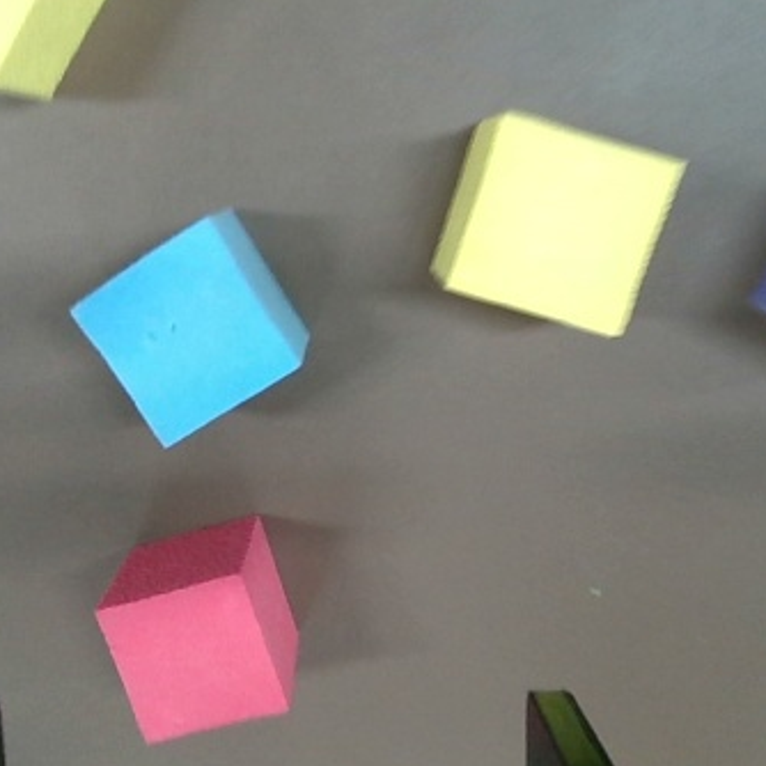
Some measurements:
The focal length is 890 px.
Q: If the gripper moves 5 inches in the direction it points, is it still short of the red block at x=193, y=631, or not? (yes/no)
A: yes
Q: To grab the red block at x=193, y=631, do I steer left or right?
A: left
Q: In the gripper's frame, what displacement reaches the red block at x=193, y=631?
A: left by 1.5 inches / down by 2.1 inches / forward by 6.6 inches
